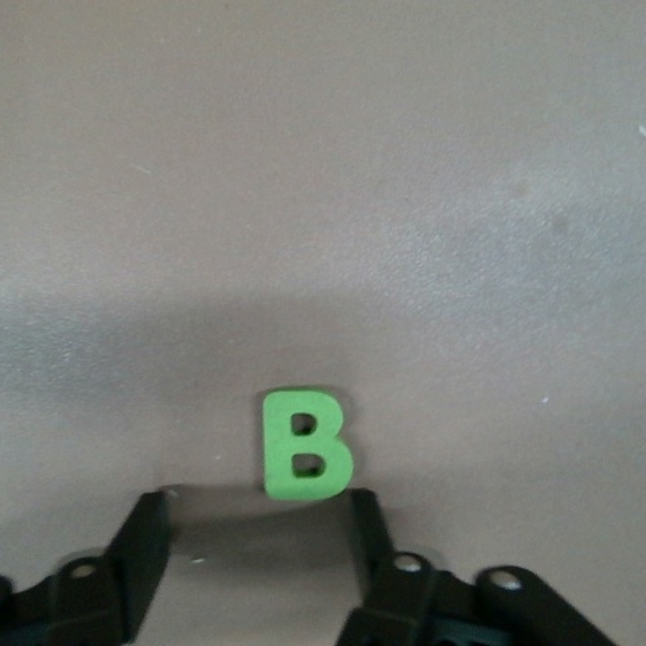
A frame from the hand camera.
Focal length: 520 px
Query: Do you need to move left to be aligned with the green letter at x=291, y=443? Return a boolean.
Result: false
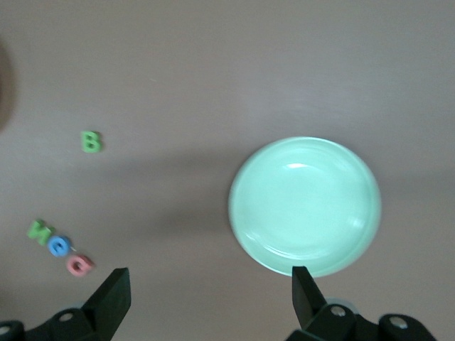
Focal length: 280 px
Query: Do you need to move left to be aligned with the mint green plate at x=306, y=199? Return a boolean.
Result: false
